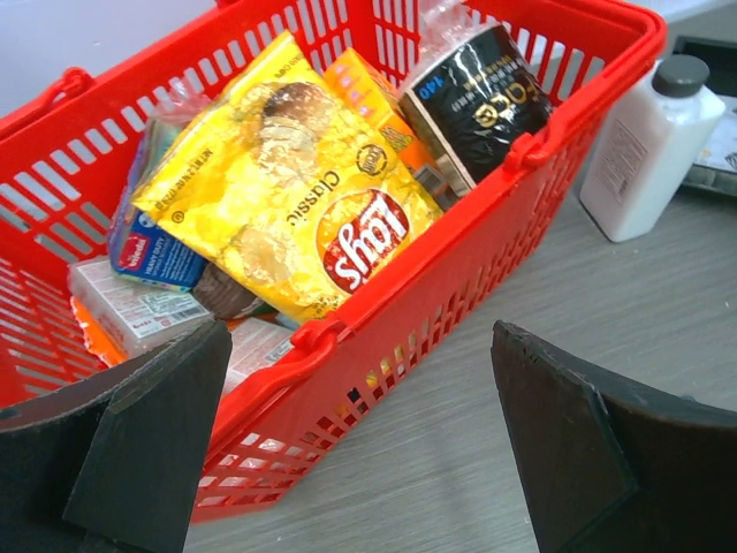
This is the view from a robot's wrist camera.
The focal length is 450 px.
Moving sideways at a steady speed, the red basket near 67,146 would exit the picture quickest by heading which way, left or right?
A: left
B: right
A: left
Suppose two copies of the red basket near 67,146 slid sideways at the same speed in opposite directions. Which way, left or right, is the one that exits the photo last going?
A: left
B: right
B: right
